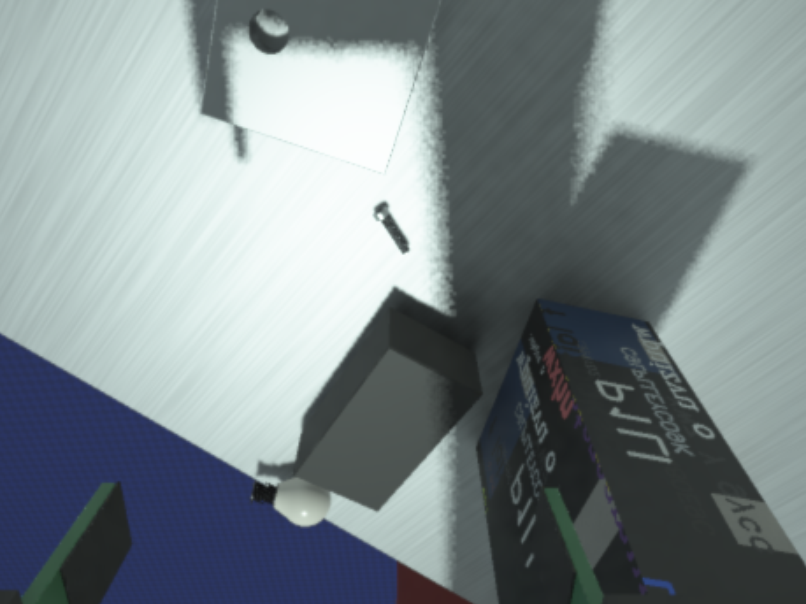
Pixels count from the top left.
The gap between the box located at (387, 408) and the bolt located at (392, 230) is 26 millimeters.
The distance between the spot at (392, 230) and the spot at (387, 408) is 70 millimeters.
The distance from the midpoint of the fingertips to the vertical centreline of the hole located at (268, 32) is 86 millimeters.
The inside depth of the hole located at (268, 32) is 11 millimeters.
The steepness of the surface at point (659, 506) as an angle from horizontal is 90°.
